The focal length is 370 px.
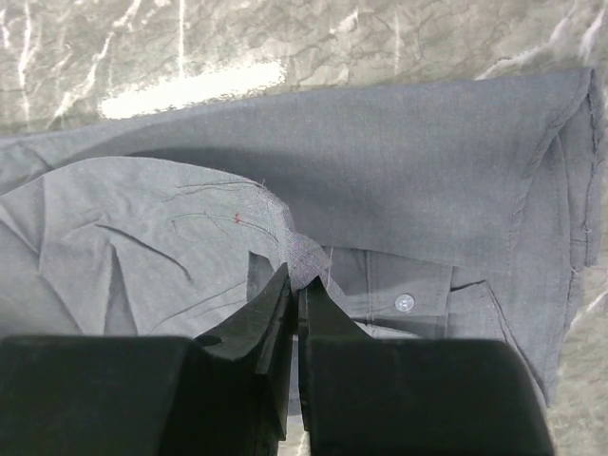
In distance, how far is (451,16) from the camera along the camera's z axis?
19.2cm

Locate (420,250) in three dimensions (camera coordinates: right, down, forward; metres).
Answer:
(0.069, 0.015, 0.238)

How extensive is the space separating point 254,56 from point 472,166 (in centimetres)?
14.1

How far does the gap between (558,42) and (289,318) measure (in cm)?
20.2

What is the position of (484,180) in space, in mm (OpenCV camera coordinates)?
(102, -27, 218)

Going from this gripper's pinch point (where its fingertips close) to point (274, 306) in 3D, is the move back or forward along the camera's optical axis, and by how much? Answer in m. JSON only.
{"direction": "back", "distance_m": 0.051}

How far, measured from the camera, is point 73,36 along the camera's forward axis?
0.223m

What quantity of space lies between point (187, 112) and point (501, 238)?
0.671 ft

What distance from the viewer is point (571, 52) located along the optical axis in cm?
19.0

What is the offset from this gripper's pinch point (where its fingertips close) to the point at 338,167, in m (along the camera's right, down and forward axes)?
(0.022, -0.054, 0.077)

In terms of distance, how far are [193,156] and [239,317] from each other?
16.0 centimetres

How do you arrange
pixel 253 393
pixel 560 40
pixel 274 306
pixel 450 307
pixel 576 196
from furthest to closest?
pixel 450 307 > pixel 576 196 > pixel 560 40 > pixel 274 306 > pixel 253 393

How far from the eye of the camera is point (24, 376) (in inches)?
1.26

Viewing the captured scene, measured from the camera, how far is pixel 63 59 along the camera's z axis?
22.9cm

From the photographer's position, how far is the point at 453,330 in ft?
0.835

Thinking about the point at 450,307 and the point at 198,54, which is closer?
the point at 198,54

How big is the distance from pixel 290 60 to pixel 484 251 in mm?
164

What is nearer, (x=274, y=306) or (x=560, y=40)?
(x=274, y=306)

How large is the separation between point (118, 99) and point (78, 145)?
0.127 feet

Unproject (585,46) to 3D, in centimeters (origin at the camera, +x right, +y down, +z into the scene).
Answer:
(14.0, -9.2, 18.9)

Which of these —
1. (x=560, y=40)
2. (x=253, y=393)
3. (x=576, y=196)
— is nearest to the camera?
(x=253, y=393)

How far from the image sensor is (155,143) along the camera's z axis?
22.6cm

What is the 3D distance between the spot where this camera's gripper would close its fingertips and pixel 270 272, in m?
0.095

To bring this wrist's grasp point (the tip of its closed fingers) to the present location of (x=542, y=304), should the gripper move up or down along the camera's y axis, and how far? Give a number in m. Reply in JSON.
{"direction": "down", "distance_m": 0.032}

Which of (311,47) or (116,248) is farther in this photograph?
(116,248)

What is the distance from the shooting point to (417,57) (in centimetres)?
20.1

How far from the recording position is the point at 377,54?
0.668ft
